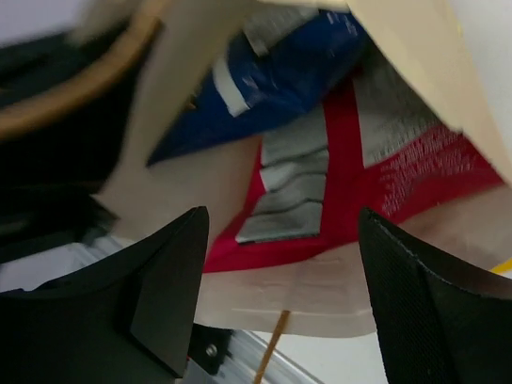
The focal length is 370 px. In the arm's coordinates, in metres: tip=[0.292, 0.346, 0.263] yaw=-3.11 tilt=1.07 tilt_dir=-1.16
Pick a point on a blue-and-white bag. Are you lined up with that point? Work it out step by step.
Blue-and-white bag: pixel (267, 73)
Going straight down, the gripper lands at: (429, 199)
Offset right in the image ≈ -0.043 m
Offset up in the image ≈ 0.076 m
Image right, in the arm's axes = (cos(yaw), sin(yaw)) = (cos(-3.11), sin(-3.11)) = (-1.000, -0.032)
Image up, in the arm's axes = (-sin(yaw), cos(yaw)) = (0.032, -1.000)
Move = offset right × image right + offset up × image up = -0.043 × (-1.000, -0.032) + 0.076 × (0.032, -1.000) = (0.045, -0.075) m
Target = tip + move = (0.292, 0.346) + (0.045, -0.075) = (0.337, 0.271) m
Length of the move = √(0.045² + (-0.075)²) = 0.087 m
Lined up (within 0.02 m)? 0.087 ≥ 0.02, so no
